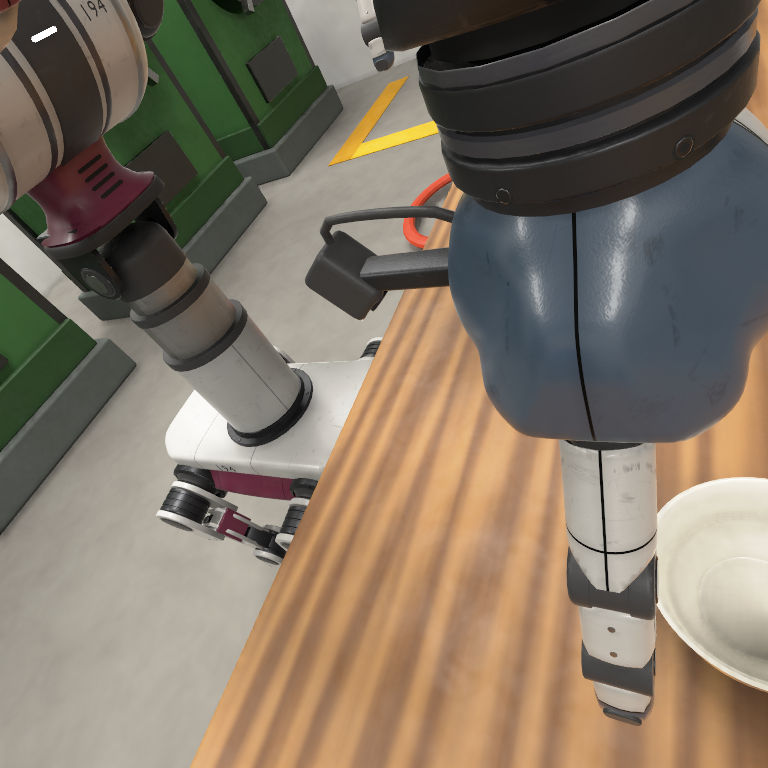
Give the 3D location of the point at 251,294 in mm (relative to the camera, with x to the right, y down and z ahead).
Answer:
(-723, -488, 2680)

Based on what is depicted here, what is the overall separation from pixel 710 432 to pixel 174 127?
3.38m

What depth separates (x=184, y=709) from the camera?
1252 mm

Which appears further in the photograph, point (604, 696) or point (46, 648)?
point (46, 648)

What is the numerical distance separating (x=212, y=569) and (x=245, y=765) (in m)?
1.25

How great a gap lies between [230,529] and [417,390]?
68.9 cm

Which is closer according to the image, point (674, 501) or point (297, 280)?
point (674, 501)

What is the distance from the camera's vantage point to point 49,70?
516mm

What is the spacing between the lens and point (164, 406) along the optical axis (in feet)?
7.47

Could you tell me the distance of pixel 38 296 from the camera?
7.598 feet

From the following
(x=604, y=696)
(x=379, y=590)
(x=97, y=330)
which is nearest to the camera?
(x=604, y=696)

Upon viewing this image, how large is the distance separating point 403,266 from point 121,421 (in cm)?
254.0

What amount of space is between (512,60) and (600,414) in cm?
7.0

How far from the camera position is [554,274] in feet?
0.32

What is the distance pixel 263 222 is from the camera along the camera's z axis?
131.41 inches

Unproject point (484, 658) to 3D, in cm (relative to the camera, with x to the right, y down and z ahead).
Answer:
(7.2, 19.8, 35.4)

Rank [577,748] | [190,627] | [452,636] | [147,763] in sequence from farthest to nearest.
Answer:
1. [190,627]
2. [147,763]
3. [452,636]
4. [577,748]

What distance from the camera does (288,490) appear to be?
93.3 cm

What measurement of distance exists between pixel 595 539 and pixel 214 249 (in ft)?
10.91

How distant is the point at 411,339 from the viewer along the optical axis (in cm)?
62.7

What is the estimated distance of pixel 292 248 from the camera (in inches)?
112.53

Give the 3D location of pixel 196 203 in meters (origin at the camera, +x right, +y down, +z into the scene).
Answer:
(-1.166, -1.122, 3.054)

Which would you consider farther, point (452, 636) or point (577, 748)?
point (452, 636)
